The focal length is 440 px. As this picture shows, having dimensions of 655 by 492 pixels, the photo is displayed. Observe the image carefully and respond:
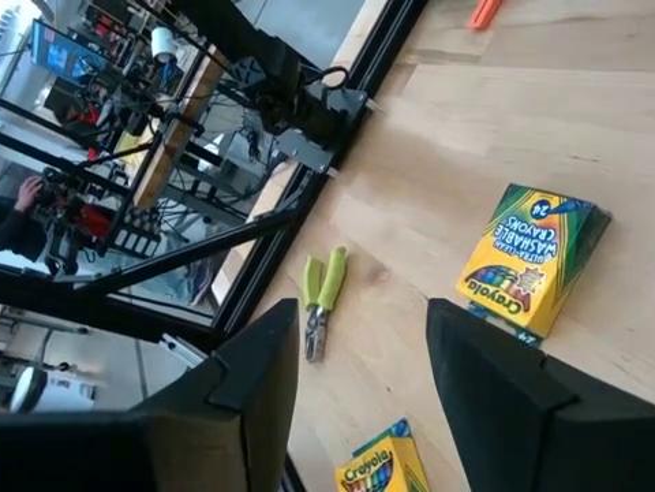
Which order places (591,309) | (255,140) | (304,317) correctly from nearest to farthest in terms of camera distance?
(591,309)
(304,317)
(255,140)

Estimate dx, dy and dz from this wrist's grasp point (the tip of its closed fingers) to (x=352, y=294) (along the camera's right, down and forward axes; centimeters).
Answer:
(1.8, 3.7, 39.6)

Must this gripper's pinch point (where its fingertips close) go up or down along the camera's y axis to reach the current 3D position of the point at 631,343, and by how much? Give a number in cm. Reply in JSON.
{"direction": "down", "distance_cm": 4.3}

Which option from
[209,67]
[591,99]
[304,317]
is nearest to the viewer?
[591,99]

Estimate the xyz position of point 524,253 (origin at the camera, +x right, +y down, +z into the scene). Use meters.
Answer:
(0.146, 0.006, 0.326)

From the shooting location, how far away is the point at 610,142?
1.091ft

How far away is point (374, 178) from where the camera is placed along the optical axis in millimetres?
555

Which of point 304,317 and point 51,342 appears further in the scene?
point 51,342

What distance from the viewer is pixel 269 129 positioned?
604 millimetres

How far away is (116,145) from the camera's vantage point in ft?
7.90

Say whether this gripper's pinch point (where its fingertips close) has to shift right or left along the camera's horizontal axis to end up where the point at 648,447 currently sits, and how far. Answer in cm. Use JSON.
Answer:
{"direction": "right", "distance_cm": 2.2}

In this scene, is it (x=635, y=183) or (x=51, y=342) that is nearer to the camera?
(x=635, y=183)

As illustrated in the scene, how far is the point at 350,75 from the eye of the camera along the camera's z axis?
0.66 metres

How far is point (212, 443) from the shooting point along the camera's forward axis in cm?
4.7

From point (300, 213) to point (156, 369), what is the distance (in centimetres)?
301.6

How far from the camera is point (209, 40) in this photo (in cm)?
50.9

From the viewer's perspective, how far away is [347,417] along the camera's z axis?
0.44 m

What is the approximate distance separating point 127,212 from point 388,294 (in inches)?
66.89

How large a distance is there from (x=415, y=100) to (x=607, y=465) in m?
0.54

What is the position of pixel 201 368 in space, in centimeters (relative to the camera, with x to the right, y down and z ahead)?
(-2.0, 1.9, 6.9)

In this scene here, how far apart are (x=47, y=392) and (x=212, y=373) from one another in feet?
14.96

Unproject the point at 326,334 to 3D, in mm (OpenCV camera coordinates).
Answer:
(-1, 102, 515)

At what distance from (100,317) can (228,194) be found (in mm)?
2511

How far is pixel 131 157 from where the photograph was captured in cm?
205.1

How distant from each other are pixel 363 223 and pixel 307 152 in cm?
18.9

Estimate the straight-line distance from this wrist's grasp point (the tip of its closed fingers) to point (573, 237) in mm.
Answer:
252

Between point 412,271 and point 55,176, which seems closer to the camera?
point 412,271
